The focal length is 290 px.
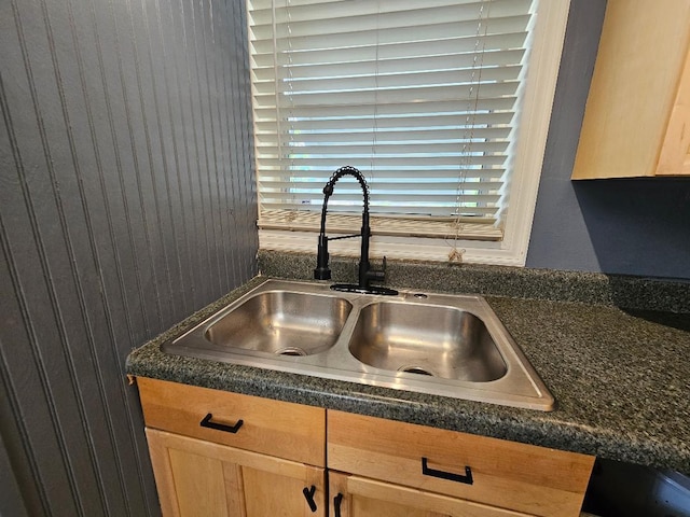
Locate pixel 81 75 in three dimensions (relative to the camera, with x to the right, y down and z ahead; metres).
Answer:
(-0.47, -0.32, 0.52)

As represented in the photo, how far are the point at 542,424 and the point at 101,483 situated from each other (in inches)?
33.7

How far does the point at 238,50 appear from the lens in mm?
1006

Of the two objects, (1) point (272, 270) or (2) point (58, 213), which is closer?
(2) point (58, 213)

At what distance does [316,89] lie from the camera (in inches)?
43.0

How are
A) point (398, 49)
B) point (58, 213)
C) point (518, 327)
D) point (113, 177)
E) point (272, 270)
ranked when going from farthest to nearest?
1. point (272, 270)
2. point (398, 49)
3. point (518, 327)
4. point (113, 177)
5. point (58, 213)

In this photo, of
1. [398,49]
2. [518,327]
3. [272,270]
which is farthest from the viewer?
[272,270]

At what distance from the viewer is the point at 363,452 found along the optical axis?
0.59 m

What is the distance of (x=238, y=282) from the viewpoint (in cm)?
109

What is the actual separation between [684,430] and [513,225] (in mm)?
661

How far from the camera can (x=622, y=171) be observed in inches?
27.2

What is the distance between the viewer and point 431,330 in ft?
3.24

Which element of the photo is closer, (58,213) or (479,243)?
(58,213)

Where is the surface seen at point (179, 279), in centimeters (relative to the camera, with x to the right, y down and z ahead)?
(-45, 6, 80)

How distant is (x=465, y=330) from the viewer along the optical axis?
3.08 ft

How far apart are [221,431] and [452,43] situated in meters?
1.28

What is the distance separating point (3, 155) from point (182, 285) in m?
0.45

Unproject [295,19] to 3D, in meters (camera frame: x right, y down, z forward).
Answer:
(-0.17, -0.84, 1.03)

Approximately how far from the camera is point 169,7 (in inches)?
27.6

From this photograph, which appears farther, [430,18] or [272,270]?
[272,270]

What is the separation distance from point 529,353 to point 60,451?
0.96 m

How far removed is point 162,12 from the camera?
0.68 m

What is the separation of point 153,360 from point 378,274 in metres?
0.69
